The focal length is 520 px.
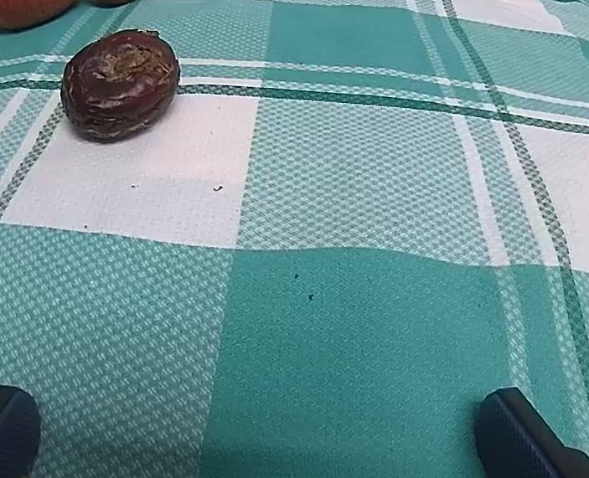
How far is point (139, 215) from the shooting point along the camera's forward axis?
146 millimetres

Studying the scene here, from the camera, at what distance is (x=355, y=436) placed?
10.7 centimetres

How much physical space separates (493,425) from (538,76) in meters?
0.19

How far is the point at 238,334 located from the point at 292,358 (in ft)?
0.05

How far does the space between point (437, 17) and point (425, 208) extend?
0.512 feet

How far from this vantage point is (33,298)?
0.12 meters

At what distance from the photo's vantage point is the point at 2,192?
0.488 feet

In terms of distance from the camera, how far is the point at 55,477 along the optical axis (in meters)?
0.09

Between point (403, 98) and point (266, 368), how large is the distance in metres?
0.13

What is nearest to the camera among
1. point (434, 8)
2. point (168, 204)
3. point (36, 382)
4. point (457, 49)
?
point (36, 382)

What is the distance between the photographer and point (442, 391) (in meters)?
0.12

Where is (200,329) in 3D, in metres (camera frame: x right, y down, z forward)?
(-0.023, 0.022, 0.122)

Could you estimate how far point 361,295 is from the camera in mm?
132

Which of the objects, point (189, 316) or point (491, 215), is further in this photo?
point (491, 215)

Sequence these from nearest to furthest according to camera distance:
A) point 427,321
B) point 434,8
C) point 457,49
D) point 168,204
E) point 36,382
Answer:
point 36,382, point 427,321, point 168,204, point 457,49, point 434,8

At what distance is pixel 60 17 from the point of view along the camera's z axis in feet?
0.78

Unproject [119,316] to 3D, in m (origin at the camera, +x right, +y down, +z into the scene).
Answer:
(-0.043, 0.019, 0.122)

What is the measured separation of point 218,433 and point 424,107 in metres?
0.14

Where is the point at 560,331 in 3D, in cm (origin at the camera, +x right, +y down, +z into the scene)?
(7.4, 2.5, 12.8)

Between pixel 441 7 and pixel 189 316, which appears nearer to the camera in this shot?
pixel 189 316

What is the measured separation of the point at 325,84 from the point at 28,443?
0.17m

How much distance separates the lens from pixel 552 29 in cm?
26.7
